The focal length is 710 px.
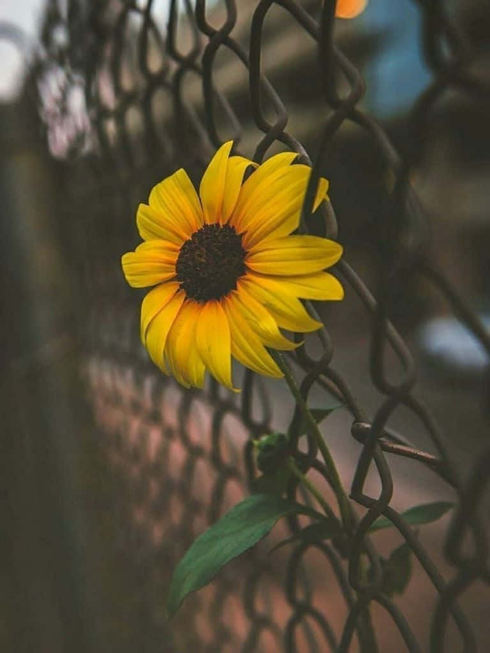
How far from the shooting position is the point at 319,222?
22 centimetres

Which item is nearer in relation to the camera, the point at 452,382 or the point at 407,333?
the point at 452,382

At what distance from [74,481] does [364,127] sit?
2.59ft

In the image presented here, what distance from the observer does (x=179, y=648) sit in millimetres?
865

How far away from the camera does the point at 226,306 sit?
0.72 ft

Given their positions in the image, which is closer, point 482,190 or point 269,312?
point 269,312

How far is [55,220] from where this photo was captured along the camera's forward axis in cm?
88

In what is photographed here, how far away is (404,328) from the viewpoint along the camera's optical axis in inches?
153

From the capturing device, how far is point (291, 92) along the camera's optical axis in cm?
422

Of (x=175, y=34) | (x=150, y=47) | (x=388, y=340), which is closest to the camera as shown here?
(x=388, y=340)

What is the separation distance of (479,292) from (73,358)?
4169 millimetres

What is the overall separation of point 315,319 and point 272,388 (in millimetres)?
387

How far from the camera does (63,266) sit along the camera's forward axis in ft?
2.89

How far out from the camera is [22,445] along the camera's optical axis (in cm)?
104

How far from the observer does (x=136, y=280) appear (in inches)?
9.4

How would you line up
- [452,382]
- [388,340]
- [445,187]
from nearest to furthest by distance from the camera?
1. [388,340]
2. [452,382]
3. [445,187]

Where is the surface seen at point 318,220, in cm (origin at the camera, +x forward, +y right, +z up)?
(22, 2, 3)

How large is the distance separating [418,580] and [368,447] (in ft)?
2.89

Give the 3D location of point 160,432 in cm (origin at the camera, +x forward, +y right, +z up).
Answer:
(74, -9, -11)

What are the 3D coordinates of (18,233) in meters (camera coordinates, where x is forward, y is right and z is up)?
(0.85, -0.27, 0.11)

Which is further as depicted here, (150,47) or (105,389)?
(105,389)

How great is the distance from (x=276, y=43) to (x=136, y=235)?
3113mm

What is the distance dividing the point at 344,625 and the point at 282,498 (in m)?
0.06
